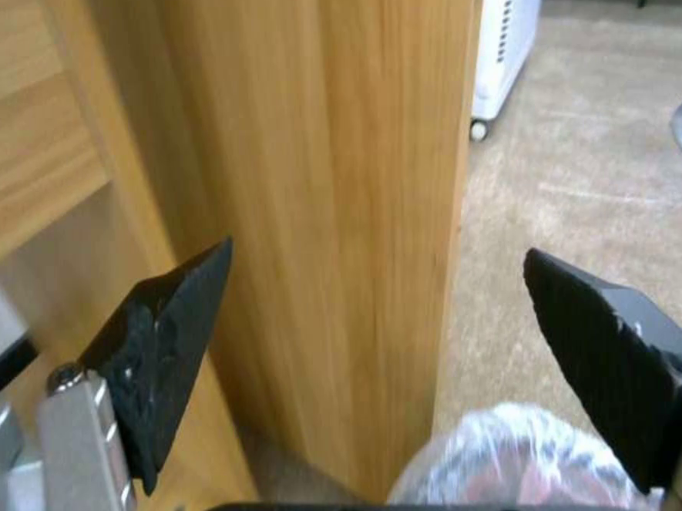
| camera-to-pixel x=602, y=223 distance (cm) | 82.1 |
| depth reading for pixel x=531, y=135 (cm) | 110.2 |
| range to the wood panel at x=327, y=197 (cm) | 28.6 |
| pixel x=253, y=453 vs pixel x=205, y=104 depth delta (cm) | 23.0 |
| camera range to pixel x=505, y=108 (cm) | 123.0 |
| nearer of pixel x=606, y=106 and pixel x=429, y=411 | pixel x=429, y=411 |
